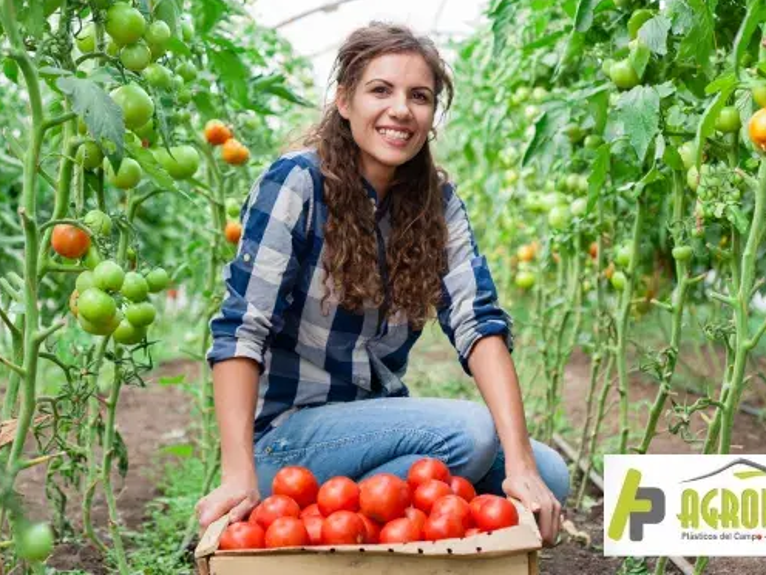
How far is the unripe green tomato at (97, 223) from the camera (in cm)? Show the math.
Edges: (82, 222), (112, 222)
Real size ≈ 4.6 cm
Size in the image = 112 − 82 = 30 px
Focal length ≈ 1010 px
Depth = focal length × real size ÷ size in the image = 1010 × 4.6 ÷ 30 = 154.9 cm
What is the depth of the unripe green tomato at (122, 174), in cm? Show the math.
Edges: (105, 171), (141, 171)
Real size ≈ 6.2 cm
Size in the image = 141 − 105 = 36 px
Depth = focal length × real size ÷ size in the image = 1010 × 6.2 ÷ 36 = 173.9 cm
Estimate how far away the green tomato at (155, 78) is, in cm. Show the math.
Edges: (142, 76), (172, 76)
Real size ≈ 5.3 cm
Size in the image = 172 − 142 = 30 px
Depth = focal length × real size ÷ size in the image = 1010 × 5.3 ÷ 30 = 178.4 cm
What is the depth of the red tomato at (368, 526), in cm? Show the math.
Edges: (362, 513), (362, 543)
Real size ≈ 4.9 cm
Size in the image = 543 − 513 = 30 px
Depth = focal length × real size ÷ size in the image = 1010 × 4.9 ÷ 30 = 165.0 cm
